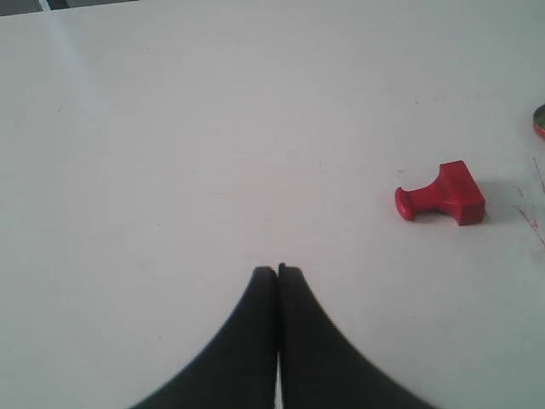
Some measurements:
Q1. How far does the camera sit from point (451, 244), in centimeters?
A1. Approximately 27.2 cm

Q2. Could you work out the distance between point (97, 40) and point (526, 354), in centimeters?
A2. Approximately 59.4 cm

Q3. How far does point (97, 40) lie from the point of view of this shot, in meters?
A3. Approximately 0.583 m

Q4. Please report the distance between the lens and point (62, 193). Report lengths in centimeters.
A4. Approximately 34.7 cm

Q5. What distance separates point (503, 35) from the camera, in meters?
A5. Approximately 0.474 m

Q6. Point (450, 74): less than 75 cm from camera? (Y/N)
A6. Y

